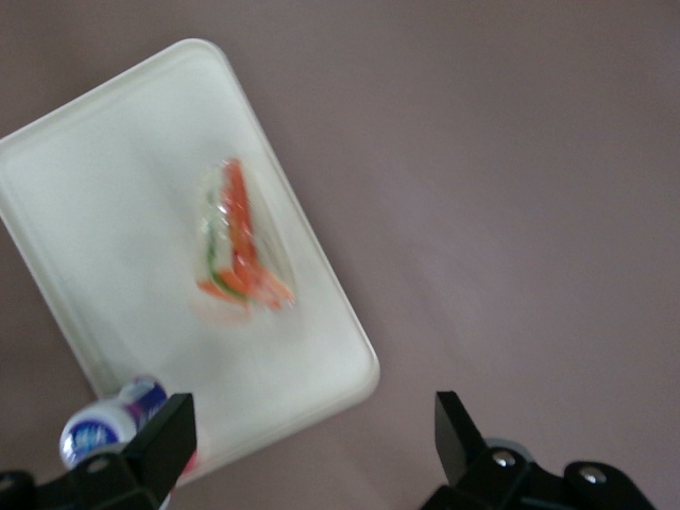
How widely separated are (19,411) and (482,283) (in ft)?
1.588

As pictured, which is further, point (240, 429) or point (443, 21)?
point (240, 429)

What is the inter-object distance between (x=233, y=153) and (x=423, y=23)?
0.714 ft

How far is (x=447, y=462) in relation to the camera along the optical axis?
0.119 m

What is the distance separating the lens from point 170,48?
1.273ft

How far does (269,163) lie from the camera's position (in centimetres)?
39.2

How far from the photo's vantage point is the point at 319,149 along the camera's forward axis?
391 millimetres

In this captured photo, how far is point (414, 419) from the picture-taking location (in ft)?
1.329

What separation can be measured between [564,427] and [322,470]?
24.5 centimetres

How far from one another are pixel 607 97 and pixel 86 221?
515 mm

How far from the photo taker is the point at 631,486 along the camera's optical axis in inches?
3.34

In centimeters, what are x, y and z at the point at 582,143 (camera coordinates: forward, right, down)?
(38.6, 22.6, -10.6)

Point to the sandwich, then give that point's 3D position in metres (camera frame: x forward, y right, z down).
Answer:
[240,249], at (0.379, -0.096, -0.006)

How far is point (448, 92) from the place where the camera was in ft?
1.265

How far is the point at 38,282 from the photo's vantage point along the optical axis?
0.404 metres

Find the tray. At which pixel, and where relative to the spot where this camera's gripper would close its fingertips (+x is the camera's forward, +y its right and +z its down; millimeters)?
(95,202), offset (243, -235, -106)

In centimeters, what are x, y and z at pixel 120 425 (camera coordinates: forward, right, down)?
(33.5, -18.5, 14.0)
